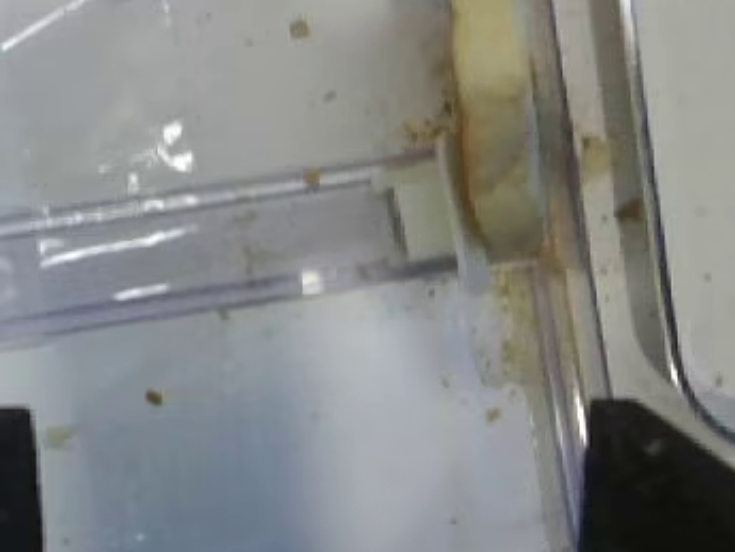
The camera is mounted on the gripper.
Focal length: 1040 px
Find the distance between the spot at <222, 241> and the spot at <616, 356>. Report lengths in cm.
11.4 centimetres

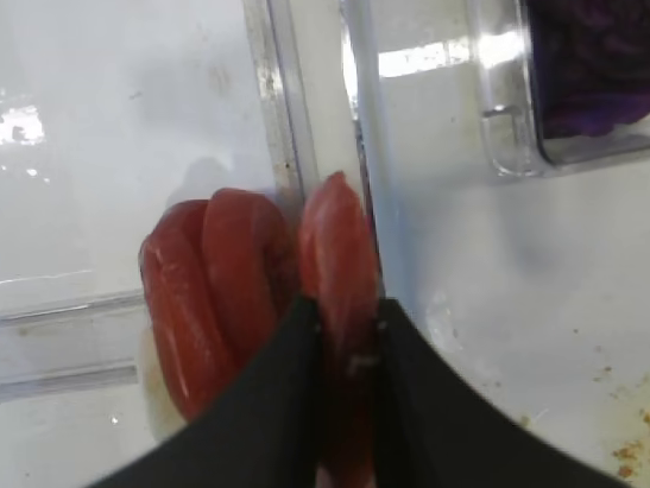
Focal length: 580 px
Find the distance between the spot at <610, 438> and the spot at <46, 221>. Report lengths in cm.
23.7 centimetres

